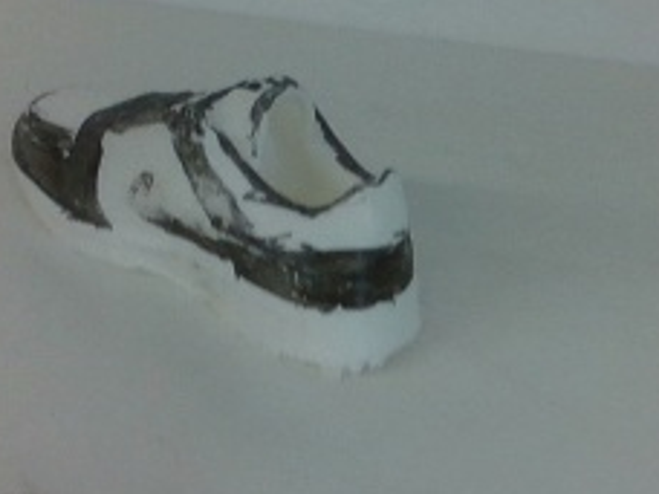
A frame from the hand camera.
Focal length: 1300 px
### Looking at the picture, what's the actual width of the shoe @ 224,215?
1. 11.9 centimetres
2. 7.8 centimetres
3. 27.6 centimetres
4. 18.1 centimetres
2

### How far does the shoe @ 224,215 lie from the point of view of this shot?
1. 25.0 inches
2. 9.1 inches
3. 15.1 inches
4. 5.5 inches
3

